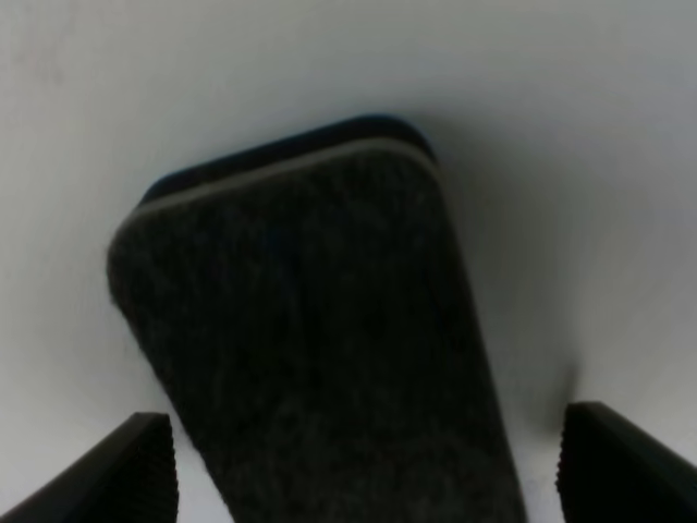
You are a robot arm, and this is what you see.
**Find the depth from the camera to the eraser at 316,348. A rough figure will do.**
~95 millimetres.

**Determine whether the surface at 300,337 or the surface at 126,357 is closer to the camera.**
The surface at 300,337.

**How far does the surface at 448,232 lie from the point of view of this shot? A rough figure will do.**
~89 millimetres.

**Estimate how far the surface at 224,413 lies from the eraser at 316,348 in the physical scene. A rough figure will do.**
~18 millimetres.

